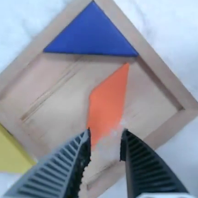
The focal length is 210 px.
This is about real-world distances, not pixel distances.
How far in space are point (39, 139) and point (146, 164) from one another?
0.307ft

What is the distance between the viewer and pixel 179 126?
152mm

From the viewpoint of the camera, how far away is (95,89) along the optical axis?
0.148m

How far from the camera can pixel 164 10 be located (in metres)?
0.132

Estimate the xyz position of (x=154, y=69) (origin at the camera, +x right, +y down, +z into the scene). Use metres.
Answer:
(0.038, -0.020, 0.141)

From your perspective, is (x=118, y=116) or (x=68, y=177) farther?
(x=118, y=116)

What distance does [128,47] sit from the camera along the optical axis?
13.5 cm

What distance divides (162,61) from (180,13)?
31mm

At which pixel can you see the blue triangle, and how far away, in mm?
(90, 35), 134 mm

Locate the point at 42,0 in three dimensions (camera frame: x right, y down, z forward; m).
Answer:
(-0.036, -0.064, 0.134)

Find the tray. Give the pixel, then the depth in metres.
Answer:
(160, 72), 0.141 metres

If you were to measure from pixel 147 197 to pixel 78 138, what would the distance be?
5.4 centimetres

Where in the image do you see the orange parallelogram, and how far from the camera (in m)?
(107, 100), 0.150 m

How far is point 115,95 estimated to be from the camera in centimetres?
14.9

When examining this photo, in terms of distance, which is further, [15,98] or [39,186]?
[15,98]

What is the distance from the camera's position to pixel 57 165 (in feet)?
0.327

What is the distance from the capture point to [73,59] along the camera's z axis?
143 millimetres

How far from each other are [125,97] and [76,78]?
0.124 feet

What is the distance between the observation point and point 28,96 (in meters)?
0.152
